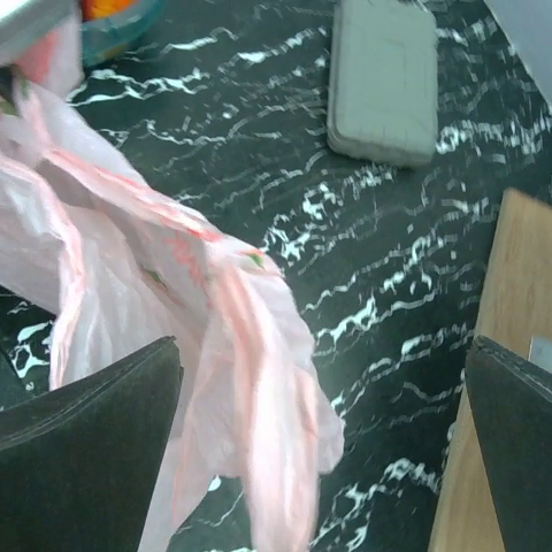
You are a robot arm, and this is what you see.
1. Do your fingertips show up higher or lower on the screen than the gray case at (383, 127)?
lower
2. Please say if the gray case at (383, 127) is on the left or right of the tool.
right
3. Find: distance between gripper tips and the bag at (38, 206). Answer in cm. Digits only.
15.8
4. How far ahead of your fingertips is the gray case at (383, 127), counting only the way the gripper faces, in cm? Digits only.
39.1
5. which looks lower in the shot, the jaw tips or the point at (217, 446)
the point at (217, 446)
